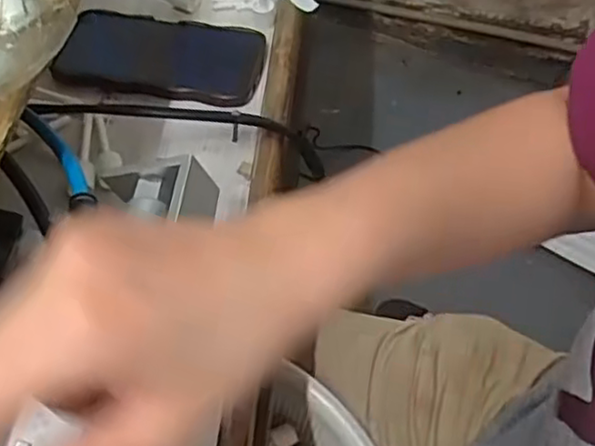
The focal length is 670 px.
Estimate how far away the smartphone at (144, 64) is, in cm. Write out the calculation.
Opposite edges: (63, 46), (263, 72)
Physical size across the view ≈ 16.5 cm
Size in pixels = sqrt((263 - 63)^2 + (72 - 46)^2) = 202 px
Distance = focal length * physical size / size in pixels = 670 * 16.5 / 202 = 54.7 cm
